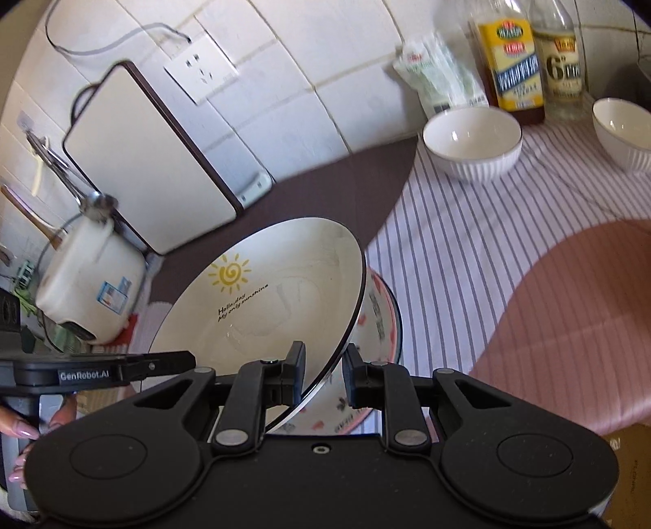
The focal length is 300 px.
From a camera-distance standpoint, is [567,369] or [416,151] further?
[416,151]

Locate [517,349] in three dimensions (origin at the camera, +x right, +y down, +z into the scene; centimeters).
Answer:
(16.1, 5.7, 20.6)

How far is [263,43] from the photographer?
0.318 meters

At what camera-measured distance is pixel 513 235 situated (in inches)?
10.12

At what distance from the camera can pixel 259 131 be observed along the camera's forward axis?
44.6 cm

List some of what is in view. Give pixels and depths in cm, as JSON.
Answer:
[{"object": "packet", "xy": [441, 83], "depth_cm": 31.5}, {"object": "rice cooker", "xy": [87, 280], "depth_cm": 47.5}, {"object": "cutting board", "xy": [147, 159], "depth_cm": 43.5}]

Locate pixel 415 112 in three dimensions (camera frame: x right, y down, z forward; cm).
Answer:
(14.5, -25.7, 39.6)

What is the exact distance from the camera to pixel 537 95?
0.269 m

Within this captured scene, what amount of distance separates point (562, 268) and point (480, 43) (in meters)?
0.293

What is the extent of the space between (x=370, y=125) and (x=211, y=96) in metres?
0.256

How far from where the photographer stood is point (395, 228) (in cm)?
33.7

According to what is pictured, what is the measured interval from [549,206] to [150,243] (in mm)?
718

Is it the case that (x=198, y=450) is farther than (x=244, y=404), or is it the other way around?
(x=244, y=404)

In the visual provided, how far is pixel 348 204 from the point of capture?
0.400 metres

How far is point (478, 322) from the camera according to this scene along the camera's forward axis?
23.7 centimetres

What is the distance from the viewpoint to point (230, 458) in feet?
0.167

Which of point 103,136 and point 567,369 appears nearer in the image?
point 567,369

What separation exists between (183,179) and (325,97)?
0.272 m
